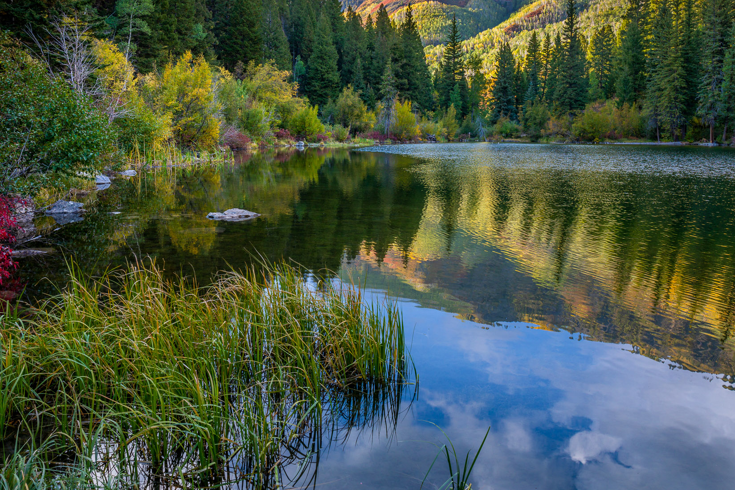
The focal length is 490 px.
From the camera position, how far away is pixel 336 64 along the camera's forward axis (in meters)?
68.1

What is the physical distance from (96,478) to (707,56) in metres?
67.1

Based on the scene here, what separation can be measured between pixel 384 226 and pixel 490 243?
9.65 feet

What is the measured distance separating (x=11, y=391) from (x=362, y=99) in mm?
70852

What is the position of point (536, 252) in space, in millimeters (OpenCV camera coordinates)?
(3572, 159, 10417)

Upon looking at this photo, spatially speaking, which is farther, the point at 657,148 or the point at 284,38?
the point at 284,38

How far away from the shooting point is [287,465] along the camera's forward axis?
366cm

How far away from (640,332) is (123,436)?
19.9 feet

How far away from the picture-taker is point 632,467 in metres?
3.87

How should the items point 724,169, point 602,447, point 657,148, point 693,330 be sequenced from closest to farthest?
1. point 602,447
2. point 693,330
3. point 724,169
4. point 657,148

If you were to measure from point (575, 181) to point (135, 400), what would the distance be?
23.1 meters

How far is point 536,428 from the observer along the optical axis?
4319mm

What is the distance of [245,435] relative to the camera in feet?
11.2

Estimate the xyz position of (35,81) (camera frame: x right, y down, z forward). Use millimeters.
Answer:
(-7351, -3631, 10693)

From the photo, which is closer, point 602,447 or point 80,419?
point 80,419

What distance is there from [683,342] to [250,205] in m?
12.3

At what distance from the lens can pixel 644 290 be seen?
26.3ft

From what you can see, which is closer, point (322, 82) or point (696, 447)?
point (696, 447)

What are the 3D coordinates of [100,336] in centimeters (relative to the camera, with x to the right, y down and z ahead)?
(-222, 76, 404)

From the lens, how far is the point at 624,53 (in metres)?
67.3

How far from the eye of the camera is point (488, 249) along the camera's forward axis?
10.8 m

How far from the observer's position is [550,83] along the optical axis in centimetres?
7913

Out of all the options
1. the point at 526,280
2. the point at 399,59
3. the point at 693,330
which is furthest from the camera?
the point at 399,59
